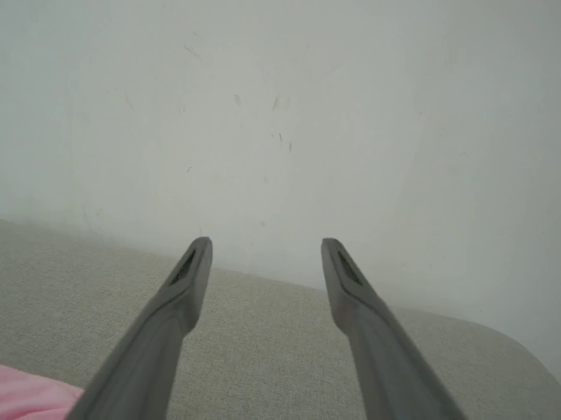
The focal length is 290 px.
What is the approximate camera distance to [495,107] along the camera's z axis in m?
0.42

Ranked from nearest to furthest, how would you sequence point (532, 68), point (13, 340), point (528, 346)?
point (13, 340)
point (532, 68)
point (528, 346)

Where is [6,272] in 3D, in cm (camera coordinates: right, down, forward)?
(-35.1, 8.1, 34.3)

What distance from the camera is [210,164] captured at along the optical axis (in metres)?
0.52

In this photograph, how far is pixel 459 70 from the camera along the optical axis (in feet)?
1.35

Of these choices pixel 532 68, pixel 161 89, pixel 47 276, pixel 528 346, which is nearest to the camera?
pixel 47 276

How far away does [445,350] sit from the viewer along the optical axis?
1.219 ft

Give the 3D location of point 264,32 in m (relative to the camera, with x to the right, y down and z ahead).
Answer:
(-0.025, -0.270, 0.433)

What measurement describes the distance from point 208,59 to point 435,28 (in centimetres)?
33.6

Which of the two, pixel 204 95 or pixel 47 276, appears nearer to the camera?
pixel 47 276

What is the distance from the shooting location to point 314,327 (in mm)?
359

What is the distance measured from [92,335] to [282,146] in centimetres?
37.1

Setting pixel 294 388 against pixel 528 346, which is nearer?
pixel 294 388

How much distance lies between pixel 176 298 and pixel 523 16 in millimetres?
542

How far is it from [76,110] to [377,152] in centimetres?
55.3

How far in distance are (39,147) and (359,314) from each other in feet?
2.39

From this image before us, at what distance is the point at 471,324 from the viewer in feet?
1.48

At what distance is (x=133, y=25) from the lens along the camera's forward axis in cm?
45.4

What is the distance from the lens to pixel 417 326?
410 mm

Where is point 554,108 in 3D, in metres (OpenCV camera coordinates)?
(0.391, -0.146, 0.410)

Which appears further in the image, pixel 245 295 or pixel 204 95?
pixel 204 95

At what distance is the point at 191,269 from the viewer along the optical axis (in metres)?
0.09

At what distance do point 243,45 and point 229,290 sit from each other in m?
0.37
